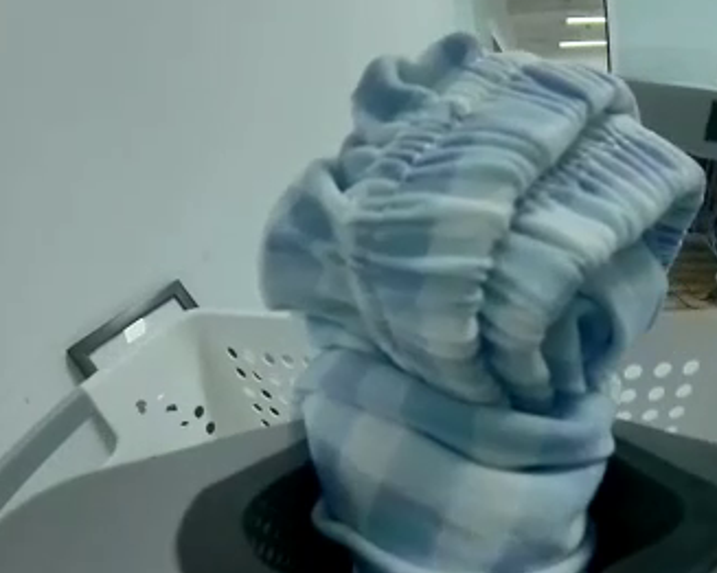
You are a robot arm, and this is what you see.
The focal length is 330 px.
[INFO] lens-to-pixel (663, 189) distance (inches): 1.8
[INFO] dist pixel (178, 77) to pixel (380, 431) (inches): 19.2
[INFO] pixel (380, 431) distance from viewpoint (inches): 2.6
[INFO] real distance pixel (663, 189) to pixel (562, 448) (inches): 2.2
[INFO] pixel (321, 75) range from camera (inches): 23.8
